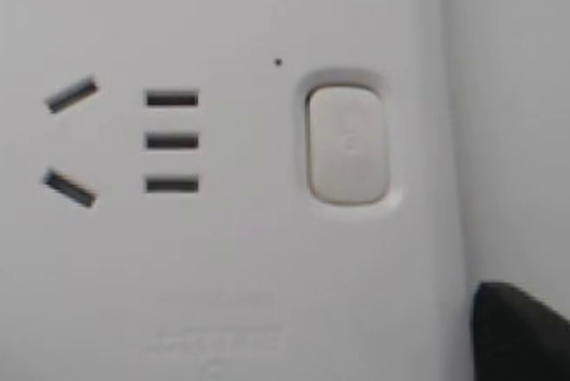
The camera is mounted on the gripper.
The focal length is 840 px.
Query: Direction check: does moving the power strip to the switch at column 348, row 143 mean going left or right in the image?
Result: Right.
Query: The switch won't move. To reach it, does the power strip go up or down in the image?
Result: Up.
